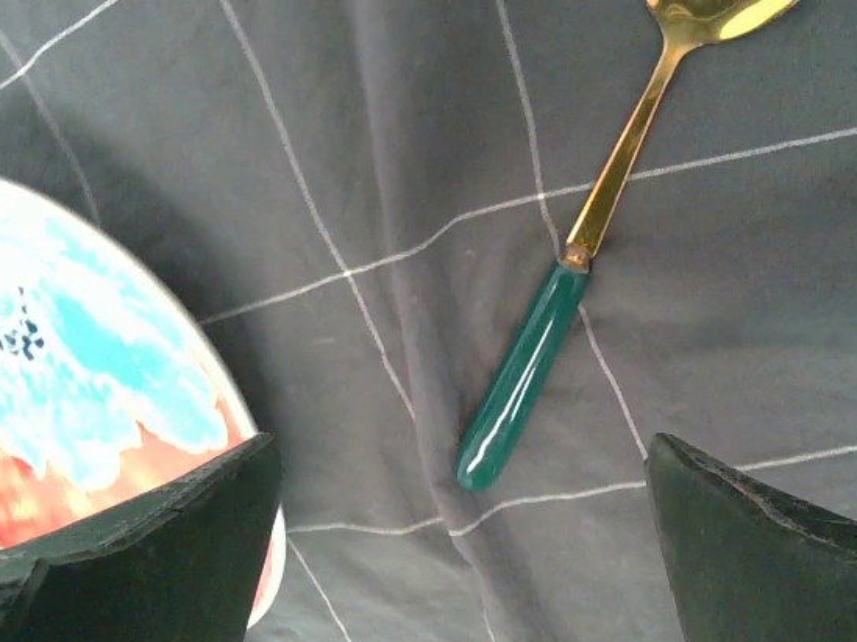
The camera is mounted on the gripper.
Q: How long is a straight line from the fingertips to the spoon (metres)?
A: 0.107m
Q: Looking at this frame, how far are the fingertips from the green handle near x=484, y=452 (metres)?
A: 0.047m
Q: Quick one: is the plate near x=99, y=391 leftward of the tool tip?
A: yes
Q: 0.04m forward along the gripper axis — would that still leave it short of the plate?
A: yes
